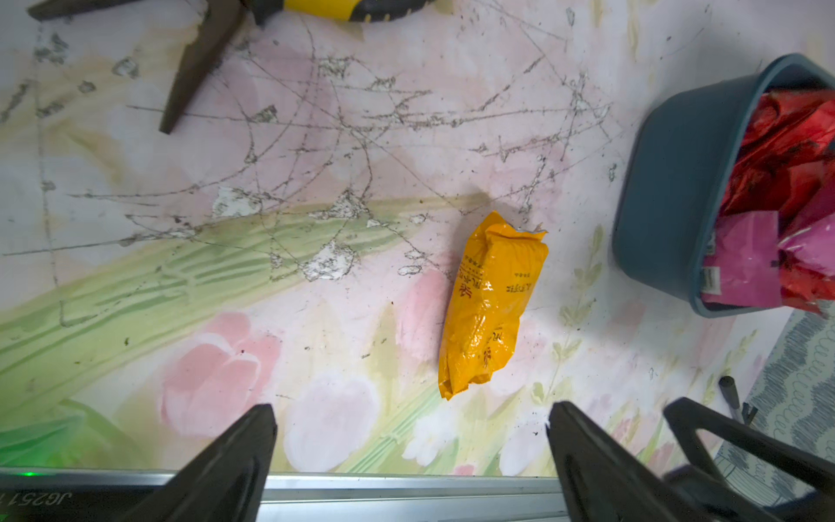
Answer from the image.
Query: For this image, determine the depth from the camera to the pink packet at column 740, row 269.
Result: approximately 0.178m
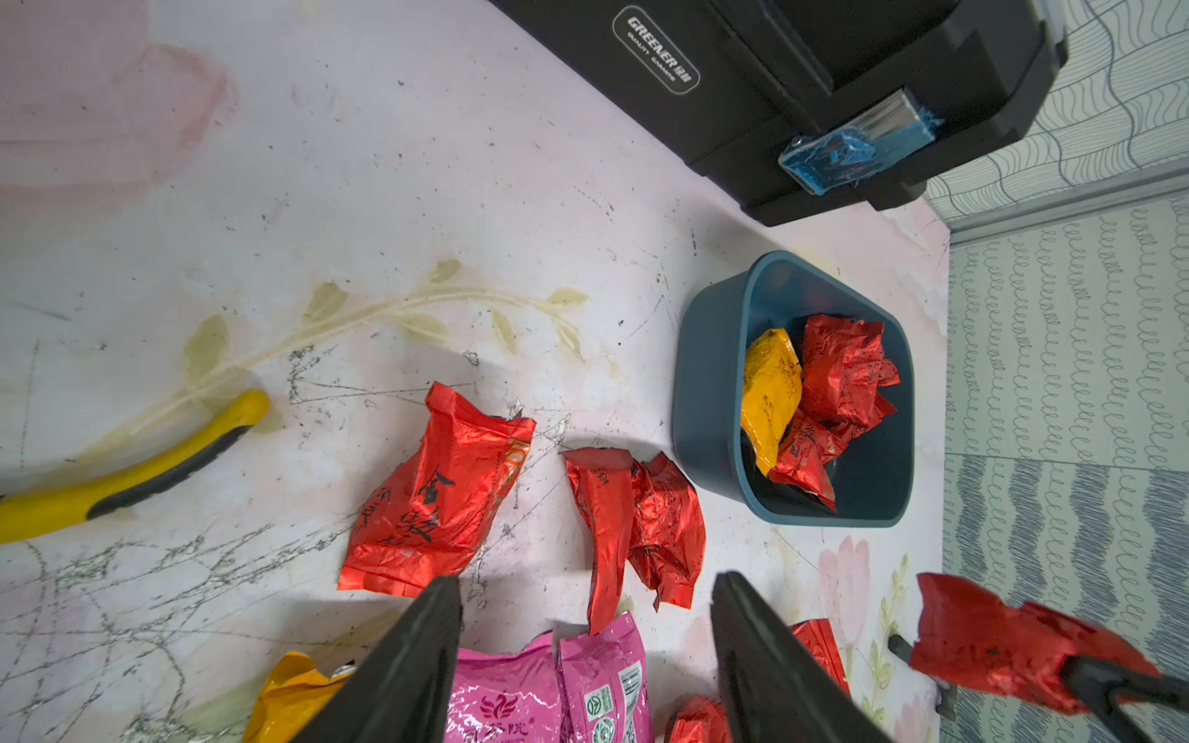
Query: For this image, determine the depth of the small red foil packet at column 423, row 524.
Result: approximately 0.175m
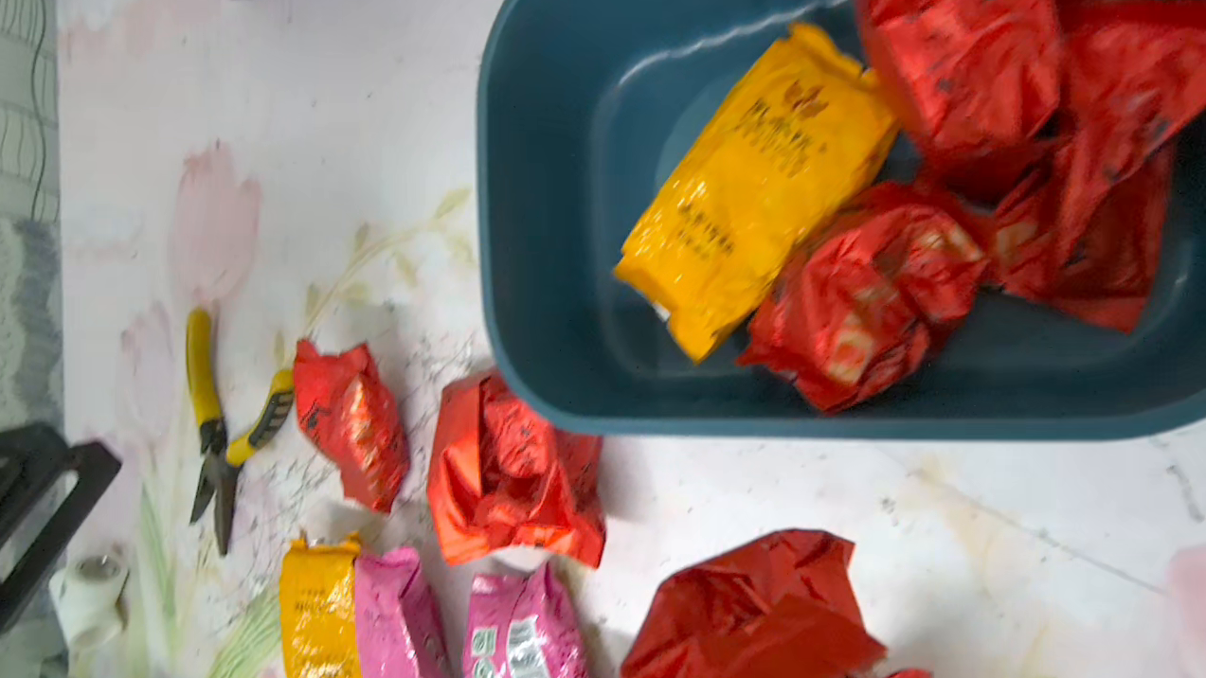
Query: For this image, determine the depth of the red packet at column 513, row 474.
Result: approximately 0.285m
